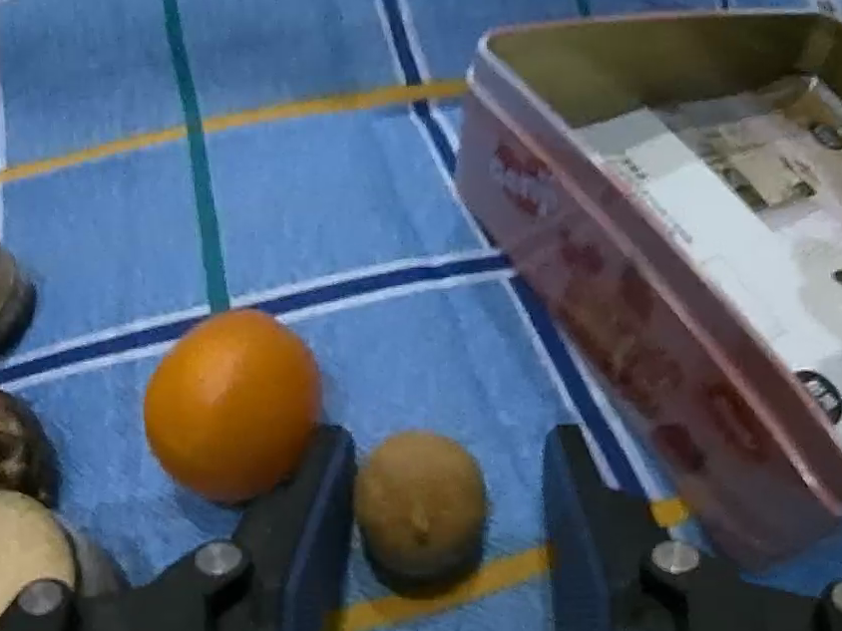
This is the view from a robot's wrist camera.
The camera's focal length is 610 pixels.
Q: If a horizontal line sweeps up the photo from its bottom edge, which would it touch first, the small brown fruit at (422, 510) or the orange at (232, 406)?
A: The small brown fruit
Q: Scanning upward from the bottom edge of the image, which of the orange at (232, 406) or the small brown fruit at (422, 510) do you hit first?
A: The small brown fruit
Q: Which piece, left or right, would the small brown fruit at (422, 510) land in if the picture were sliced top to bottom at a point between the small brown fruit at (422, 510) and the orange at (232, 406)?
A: Right
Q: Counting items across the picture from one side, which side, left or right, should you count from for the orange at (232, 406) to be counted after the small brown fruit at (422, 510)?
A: Right
